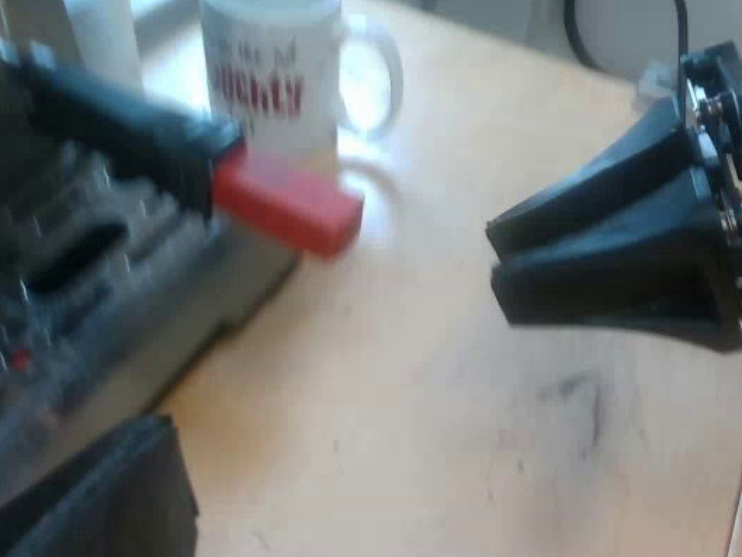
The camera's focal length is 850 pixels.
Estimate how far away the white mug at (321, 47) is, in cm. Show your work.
Real size ~ 11.0 cm
Opposite edges: (205, 60), (392, 40)
Size in the image = sqrt((392 - 205)**2 + (60 - 40)**2) = 188 px
Depth = focal length * real size / size in the image = 850 * 11.0 / 188 = 49.7 cm
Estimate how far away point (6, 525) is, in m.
0.087
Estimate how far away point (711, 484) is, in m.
0.398
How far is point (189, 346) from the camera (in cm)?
38.7
